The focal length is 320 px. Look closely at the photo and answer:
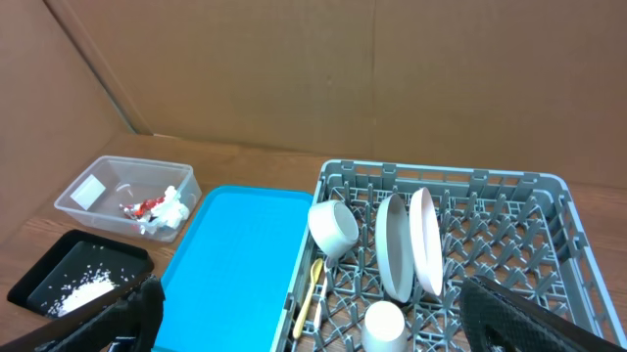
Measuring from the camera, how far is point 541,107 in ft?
2.035

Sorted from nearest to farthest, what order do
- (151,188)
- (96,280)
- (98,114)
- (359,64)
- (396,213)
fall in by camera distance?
(396,213) → (359,64) → (96,280) → (151,188) → (98,114)

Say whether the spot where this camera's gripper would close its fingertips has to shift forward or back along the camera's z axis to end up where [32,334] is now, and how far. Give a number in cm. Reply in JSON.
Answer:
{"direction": "back", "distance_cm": 3.6}

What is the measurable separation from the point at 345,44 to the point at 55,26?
86.5 centimetres

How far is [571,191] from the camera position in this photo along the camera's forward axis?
0.711 m

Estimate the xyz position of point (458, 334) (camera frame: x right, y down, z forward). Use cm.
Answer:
(25.4, 27.5, 53.8)

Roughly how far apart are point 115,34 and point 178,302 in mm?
715

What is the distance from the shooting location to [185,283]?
689 mm

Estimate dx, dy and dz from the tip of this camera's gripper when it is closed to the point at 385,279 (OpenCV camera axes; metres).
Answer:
(0.114, 0.124, 0.385)

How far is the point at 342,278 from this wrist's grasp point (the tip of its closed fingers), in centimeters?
56.4

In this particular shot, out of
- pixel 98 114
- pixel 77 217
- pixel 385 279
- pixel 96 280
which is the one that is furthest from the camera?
pixel 98 114

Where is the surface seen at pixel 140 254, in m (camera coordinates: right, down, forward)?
(-0.395, 0.187, 0.734)

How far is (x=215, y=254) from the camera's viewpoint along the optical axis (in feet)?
2.387

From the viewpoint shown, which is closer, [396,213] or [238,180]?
[396,213]

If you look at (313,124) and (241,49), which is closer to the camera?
(241,49)

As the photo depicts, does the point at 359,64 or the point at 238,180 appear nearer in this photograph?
the point at 359,64

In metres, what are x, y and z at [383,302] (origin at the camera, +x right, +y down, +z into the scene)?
(0.112, 0.197, 0.485)

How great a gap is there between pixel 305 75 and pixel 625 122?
637 mm

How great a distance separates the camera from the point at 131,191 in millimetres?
915

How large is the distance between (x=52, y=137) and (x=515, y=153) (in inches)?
49.23

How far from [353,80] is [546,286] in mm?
546

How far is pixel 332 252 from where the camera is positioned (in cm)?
59.8

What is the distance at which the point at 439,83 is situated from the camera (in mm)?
651

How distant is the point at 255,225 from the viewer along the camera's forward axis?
30.33 inches

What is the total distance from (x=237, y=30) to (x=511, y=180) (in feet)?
2.227

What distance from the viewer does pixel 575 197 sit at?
27.61 inches

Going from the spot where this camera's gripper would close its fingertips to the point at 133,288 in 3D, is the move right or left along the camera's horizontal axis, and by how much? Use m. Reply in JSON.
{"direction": "left", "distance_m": 0.045}
